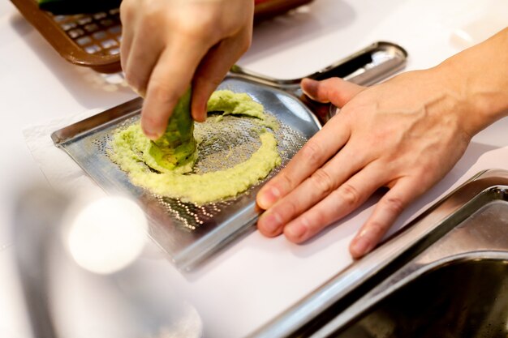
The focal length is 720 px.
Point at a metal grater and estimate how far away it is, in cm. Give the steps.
Pixel: (214, 153)
Opposite edges: (109, 192), (404, 61)
Size in the image = √((404 − 109)² + (192 − 61)²) = 323 px
True size ≈ 23.0 cm
Distance from the camera = focal length × true size / size in the image = 720 × 23.0 / 323 = 51.3 cm
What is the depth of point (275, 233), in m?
0.455
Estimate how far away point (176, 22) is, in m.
0.405
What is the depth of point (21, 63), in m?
0.618
